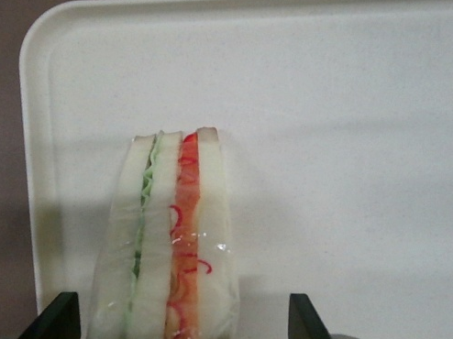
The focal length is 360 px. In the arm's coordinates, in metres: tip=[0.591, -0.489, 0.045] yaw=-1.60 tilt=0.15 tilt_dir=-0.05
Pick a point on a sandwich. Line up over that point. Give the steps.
Sandwich: pixel (170, 271)
Spot straight below the gripper: (187, 298)
Offset right in the picture ≈ -0.005 m
Offset up in the picture ≈ 0.019 m
Picture right, in the arm's axes = (cos(yaw), sin(yaw)) = (cos(-1.60), sin(-1.60)) = (-0.029, -1.000)
Picture up, in the arm's axes = (-sin(yaw), cos(yaw)) = (1.000, -0.029)
Move = offset right × picture right + offset up × picture up = -0.005 × (-0.029, -1.000) + 0.019 × (1.000, -0.029) = (0.019, 0.004) m
Target = tip + move = (0.591, -0.489) + (0.019, 0.004) = (0.610, -0.485) m
Distance to move = √(0.019² + 0.004²) = 0.019 m
Lined up before the move (within 0.02 m)? 0.019 < 0.02, so yes
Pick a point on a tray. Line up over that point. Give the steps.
Tray: pixel (358, 96)
Spot straight below the gripper: (187, 298)
Offset right in the picture ≈ 0.095 m
Offset up in the picture ≈ 0.101 m
Picture right, in the arm's axes = (cos(yaw), sin(yaw)) = (cos(-1.60), sin(-1.60)) = (-0.029, -1.000)
Picture up, in the arm's axes = (-sin(yaw), cos(yaw)) = (1.000, -0.029)
Move = offset right × picture right + offset up × picture up = 0.095 × (-0.029, -1.000) + 0.101 × (1.000, -0.029) = (0.098, -0.098) m
Target = tip + move = (0.591, -0.489) + (0.098, -0.098) = (0.689, -0.587) m
Distance to move = √(0.098² + (-0.098)²) = 0.139 m
Lined up before the move (within 0.02 m)? 0.139 ≥ 0.02, so no
